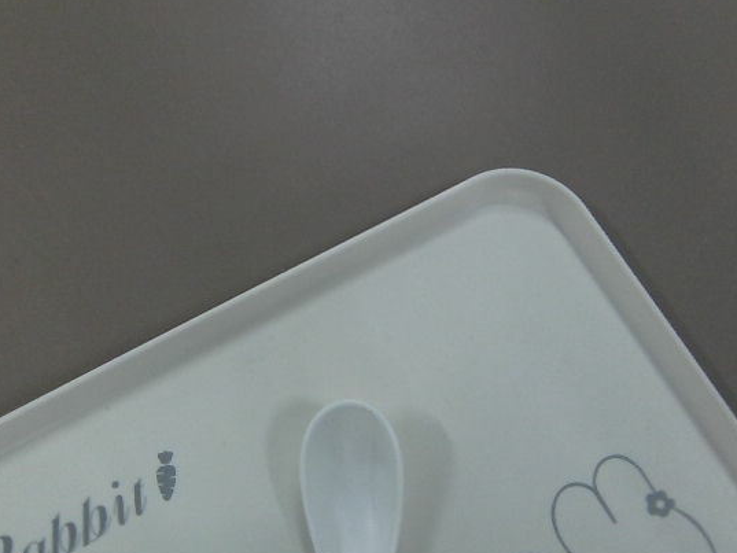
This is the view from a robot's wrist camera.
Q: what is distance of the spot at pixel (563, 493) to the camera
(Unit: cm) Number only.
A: 23.8
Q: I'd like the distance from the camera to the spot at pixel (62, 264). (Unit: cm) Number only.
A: 25.5
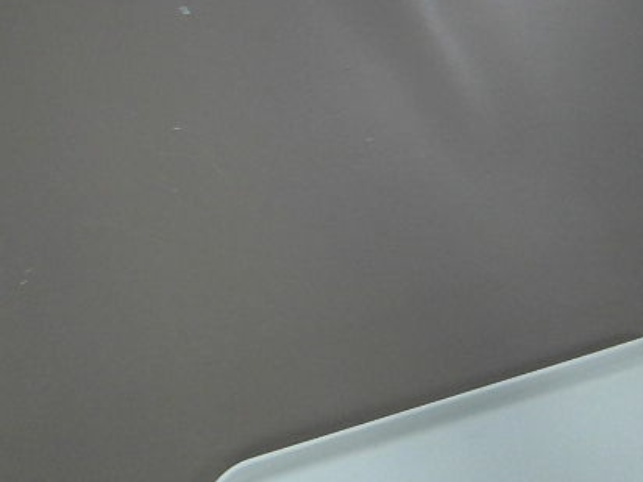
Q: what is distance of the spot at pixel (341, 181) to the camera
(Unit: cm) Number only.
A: 45.8
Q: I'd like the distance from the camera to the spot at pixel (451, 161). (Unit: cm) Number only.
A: 46.9
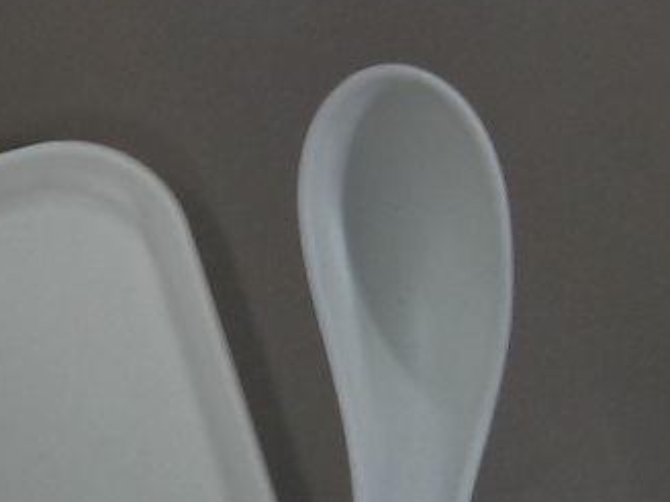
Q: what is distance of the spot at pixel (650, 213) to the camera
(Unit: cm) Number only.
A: 33.1
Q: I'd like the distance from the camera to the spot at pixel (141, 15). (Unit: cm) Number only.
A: 28.5
